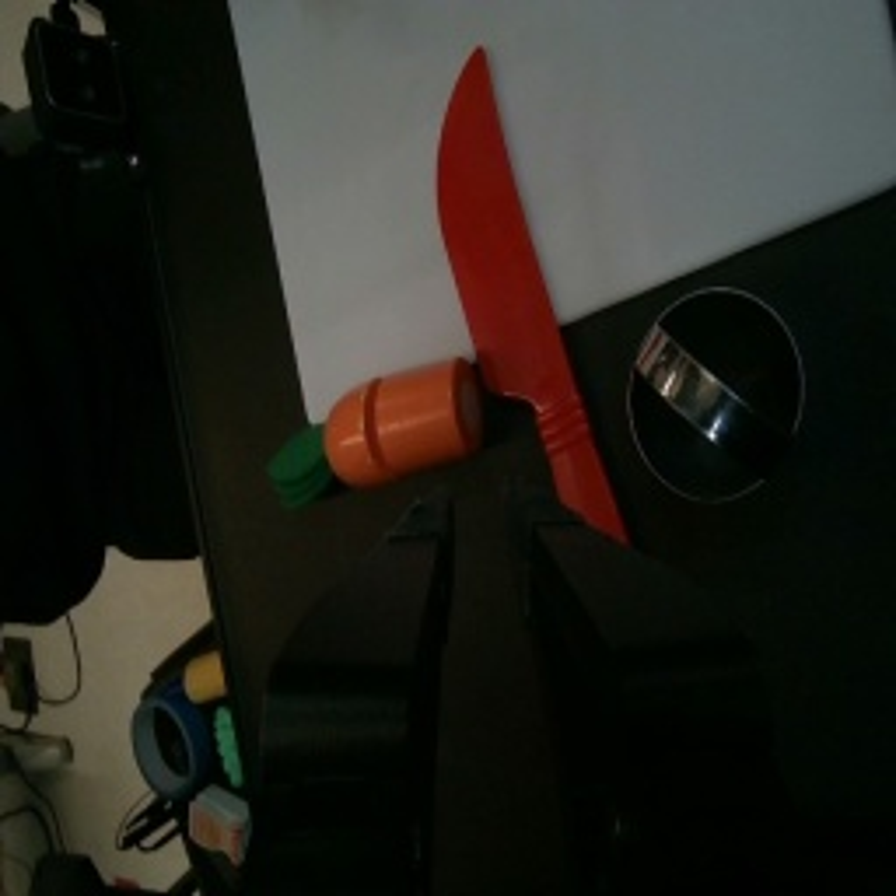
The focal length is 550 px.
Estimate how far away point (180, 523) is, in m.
0.728
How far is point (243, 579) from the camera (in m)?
0.335
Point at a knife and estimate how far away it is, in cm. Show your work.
Position in the image: (505, 299)
Edge pixels: (465, 320), (546, 297)
Span in the image = √((546 - 465)² + (320 - 297)²) = 84 px
Actual span ≈ 3.7 cm
Depth = focal length · actual span / span in the image = 550 · 3.7 / 84 = 24.2 cm
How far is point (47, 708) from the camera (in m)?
1.738
